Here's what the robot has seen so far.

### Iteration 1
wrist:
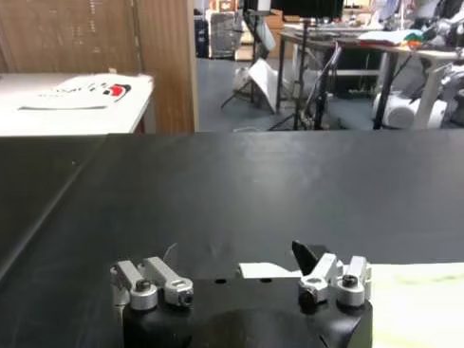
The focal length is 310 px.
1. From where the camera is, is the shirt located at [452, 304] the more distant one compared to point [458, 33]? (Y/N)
N
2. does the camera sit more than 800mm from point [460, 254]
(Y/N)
N

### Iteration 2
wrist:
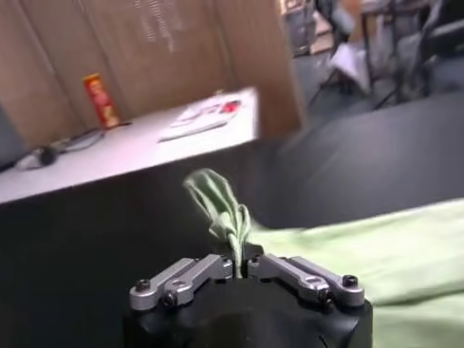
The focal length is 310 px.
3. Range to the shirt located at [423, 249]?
about 273mm
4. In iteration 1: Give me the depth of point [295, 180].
about 423mm
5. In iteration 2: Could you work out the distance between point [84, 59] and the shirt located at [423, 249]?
about 1383mm
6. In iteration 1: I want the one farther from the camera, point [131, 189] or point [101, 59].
point [101, 59]
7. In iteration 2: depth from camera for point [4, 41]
about 1413mm
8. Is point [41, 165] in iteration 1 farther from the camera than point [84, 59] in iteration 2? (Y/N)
N
